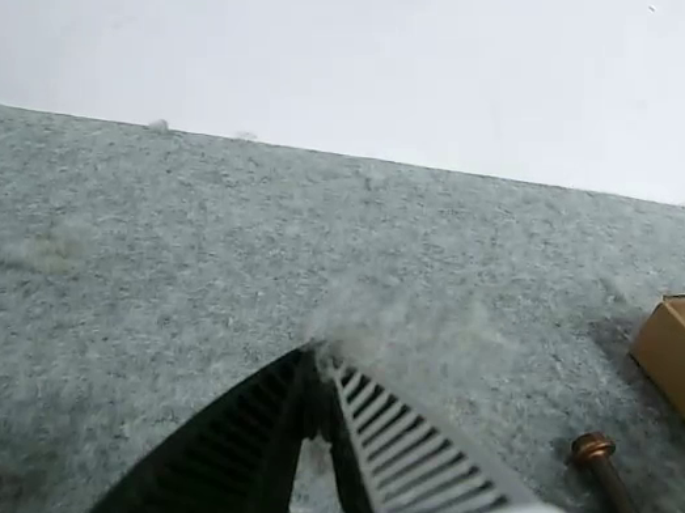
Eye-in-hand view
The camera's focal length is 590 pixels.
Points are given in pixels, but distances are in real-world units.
Operator: If I drew a straight line from the spot at pixel (50, 233) to the spot at pixel (54, 173), how long would it be? Round it.
Robot: 2 inches
Operator: Let me know the depth of the spot at pixel (428, 453). Round it.
Robot: 4 inches
Operator: distance from the spot at pixel (421, 442) to the spot at pixel (596, 217)? Round it.
Robot: 16 inches
